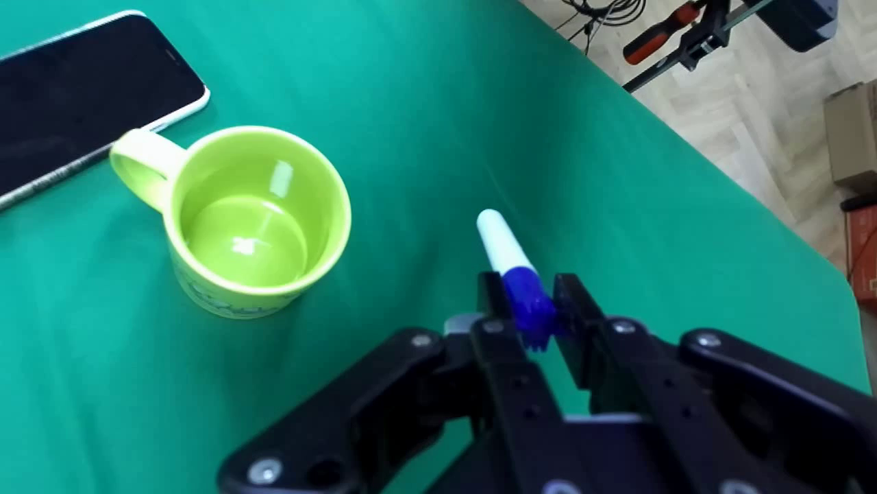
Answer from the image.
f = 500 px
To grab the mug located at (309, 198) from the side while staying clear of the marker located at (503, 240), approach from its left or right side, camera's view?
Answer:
Left
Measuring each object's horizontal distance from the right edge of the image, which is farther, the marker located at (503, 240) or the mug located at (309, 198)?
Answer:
The mug
